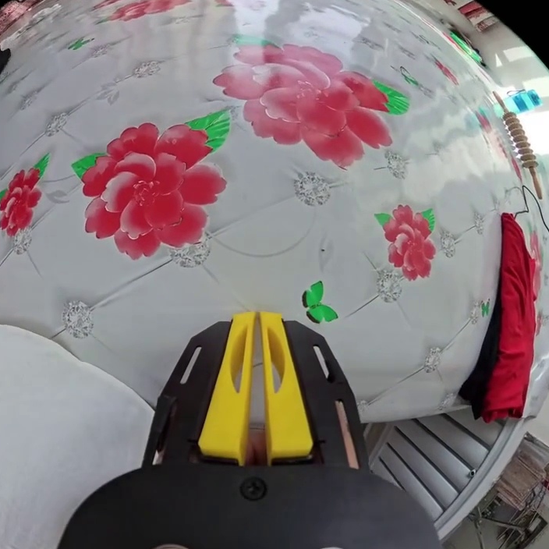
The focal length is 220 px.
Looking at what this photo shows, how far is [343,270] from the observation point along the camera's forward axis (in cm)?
22.1

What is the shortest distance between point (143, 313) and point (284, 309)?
13.2 cm

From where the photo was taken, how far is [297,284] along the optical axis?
210 mm

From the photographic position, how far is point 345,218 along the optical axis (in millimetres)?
225

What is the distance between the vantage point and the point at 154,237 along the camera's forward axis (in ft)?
0.601

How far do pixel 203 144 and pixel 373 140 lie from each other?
7.77 inches

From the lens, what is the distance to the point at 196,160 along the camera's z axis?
19.6 cm

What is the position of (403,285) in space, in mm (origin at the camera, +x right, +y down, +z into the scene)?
(152, 6, 239)

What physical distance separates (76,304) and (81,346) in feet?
0.143

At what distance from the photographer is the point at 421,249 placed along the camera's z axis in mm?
248

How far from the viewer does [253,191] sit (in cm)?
20.6

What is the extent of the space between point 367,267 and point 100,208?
27.9cm

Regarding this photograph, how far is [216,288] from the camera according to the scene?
0.633ft

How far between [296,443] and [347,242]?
202 millimetres

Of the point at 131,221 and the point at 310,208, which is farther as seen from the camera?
the point at 310,208

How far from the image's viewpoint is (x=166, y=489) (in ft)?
0.102

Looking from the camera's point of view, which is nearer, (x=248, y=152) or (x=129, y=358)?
(x=129, y=358)

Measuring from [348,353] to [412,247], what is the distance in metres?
0.151

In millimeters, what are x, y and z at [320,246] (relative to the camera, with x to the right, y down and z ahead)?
(45, -28, 217)

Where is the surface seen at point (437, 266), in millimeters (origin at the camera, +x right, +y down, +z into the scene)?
(218, -21, 254)
